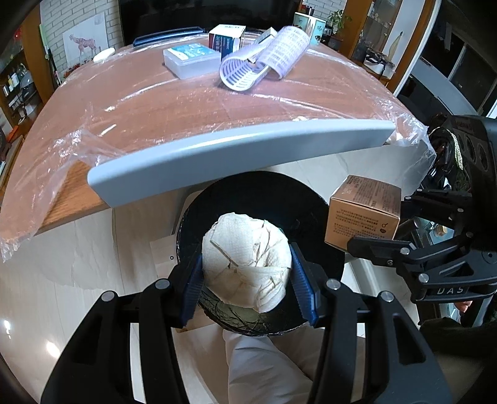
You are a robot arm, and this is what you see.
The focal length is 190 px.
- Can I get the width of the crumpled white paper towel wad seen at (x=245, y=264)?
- about 50 mm
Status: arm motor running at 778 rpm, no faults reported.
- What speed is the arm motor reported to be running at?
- 778 rpm
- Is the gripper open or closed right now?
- Partly closed, around a white bundle
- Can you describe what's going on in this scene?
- A black gripper with blue-tipped fingers is positioned around a white, crumpled bundle above a round black bin. Behind it is a table with a plastic-covered surface and a pale edge guard, holding some small boxes and a white rolled item. Another black robotic arm is visible on the right near a small brown box, and the floor is pale and shiny.
